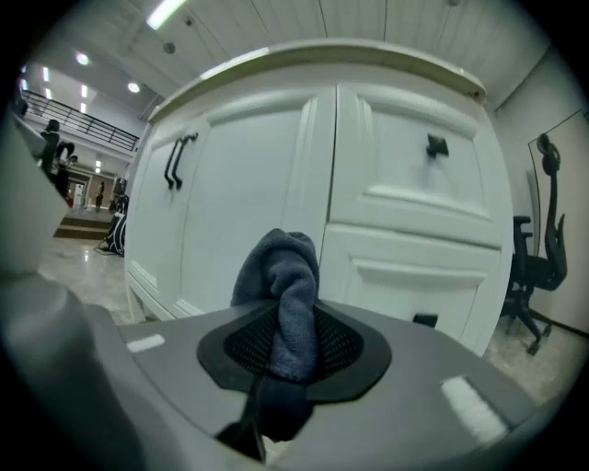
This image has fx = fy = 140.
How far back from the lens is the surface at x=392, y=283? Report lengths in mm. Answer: 131 millimetres
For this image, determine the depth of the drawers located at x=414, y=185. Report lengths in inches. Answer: 5.2 inches
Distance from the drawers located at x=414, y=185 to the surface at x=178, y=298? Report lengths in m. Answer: 0.424 metres
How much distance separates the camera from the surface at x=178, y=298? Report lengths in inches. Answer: 8.1 inches
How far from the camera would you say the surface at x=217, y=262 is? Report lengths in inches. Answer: 7.3 inches
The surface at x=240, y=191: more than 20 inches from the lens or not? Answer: nope
